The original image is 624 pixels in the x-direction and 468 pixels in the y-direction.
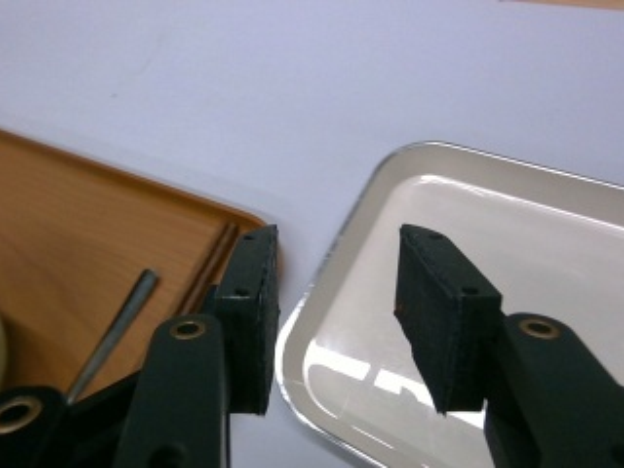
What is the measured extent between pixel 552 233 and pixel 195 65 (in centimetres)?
26.7

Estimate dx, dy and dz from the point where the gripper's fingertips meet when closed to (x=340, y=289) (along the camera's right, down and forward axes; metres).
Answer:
(0.007, 0.020, 0.091)

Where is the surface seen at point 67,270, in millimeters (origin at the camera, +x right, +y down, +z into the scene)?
(-138, 20, 235)

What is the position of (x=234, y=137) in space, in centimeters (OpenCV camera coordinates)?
(-5.0, -6.2, 27.1)

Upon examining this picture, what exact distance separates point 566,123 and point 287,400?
0.671 feet

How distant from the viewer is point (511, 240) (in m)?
0.20

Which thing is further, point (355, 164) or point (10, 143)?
point (10, 143)

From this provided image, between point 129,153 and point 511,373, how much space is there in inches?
10.88

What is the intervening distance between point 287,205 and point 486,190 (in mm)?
104

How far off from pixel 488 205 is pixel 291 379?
128 millimetres

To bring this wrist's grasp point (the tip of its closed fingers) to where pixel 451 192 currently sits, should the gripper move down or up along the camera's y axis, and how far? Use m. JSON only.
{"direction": "up", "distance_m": 0.028}

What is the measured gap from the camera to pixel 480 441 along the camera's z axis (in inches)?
6.36

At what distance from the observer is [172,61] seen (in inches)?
12.92

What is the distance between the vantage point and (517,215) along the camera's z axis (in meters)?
0.21

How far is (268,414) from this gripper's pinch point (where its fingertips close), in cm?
10.0

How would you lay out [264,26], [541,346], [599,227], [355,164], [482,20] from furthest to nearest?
1. [264,26]
2. [482,20]
3. [355,164]
4. [599,227]
5. [541,346]

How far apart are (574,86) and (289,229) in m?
0.18

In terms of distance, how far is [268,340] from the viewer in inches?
3.07

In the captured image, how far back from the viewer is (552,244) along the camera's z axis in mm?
197

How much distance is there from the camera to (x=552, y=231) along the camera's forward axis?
20.0 cm

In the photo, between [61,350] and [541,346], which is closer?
[541,346]

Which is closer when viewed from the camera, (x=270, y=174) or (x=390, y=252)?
(x=390, y=252)

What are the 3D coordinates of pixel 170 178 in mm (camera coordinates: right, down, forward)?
(-88, -35, 262)

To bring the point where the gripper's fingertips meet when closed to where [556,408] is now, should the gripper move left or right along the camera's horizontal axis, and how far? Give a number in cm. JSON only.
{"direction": "right", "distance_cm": 2.4}

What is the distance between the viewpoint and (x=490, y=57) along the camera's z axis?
268 millimetres

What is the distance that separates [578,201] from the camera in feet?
0.65

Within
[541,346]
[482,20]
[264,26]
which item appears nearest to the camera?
[541,346]
